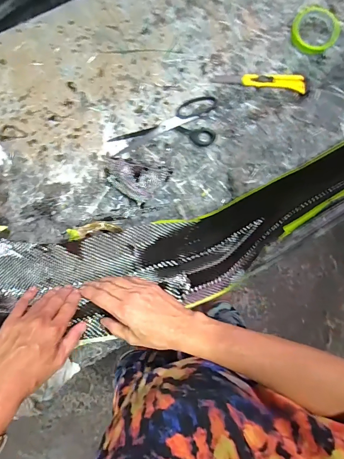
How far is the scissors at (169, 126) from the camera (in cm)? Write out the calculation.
Edge pixels: (108, 141), (210, 131)
True size across the line of sight ≈ 21.3 cm
Size in pixels = √((210 − 108)² + (141 − 131)²) = 102 px
Focal length ≈ 310 px
Depth = focal length × true size ÷ size in pixels = 310 × 21.3 ÷ 102 = 64.7 cm
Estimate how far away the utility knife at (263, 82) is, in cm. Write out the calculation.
Edge pixels: (213, 77), (307, 91)
True size across the line of sight ≈ 20.1 cm
Size in pixels = √((307 − 213)² + (91 − 77)²) = 95 px
Depth = focal length × true size ÷ size in pixels = 310 × 20.1 ÷ 95 = 65.6 cm
